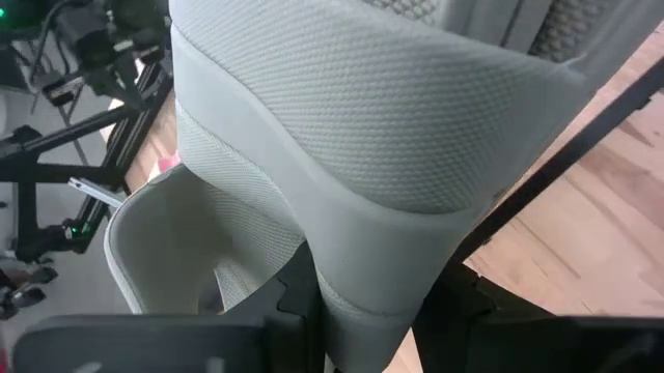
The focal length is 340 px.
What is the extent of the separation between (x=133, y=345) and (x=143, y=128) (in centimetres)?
82.4

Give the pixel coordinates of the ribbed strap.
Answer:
(363, 208)

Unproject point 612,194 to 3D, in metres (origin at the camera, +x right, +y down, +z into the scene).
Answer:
(0.274, 0.006, 0.326)

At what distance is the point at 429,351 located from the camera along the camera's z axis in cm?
8.0

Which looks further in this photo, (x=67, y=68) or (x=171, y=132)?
(x=171, y=132)

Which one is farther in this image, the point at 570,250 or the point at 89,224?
the point at 89,224

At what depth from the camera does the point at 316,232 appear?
70 millimetres

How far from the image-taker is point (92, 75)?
48.5cm

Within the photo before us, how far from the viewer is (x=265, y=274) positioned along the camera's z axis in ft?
0.410

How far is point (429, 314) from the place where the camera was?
3.08 inches

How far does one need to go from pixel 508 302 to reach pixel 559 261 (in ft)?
1.158

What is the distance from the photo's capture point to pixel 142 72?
0.730 m

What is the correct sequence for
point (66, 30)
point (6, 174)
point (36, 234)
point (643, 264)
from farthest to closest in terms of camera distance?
point (36, 234)
point (6, 174)
point (66, 30)
point (643, 264)

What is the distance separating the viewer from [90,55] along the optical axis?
18.63 inches

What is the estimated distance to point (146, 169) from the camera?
0.749 m

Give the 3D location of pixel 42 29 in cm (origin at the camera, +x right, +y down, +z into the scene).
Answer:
(-40.0, -21.9, 45.9)

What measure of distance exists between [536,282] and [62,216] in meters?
1.057

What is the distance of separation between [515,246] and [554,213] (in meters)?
0.052
